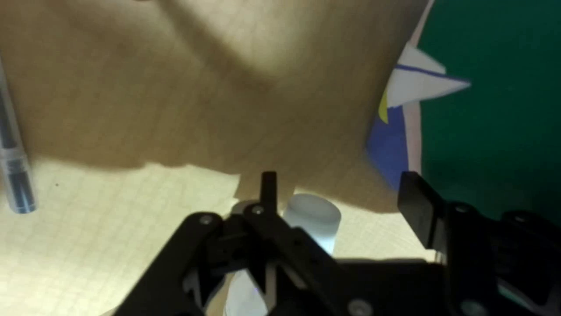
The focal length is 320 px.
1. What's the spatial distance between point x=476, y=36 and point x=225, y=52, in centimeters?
About 11.4 centimeters.
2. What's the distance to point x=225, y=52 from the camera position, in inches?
About 6.6 inches.
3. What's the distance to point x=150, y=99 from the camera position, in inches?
About 6.7 inches.
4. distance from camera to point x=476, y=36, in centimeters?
About 12.5 centimeters.
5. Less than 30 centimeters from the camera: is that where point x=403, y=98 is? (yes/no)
Yes.
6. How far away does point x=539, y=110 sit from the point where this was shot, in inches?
About 4.4 inches.
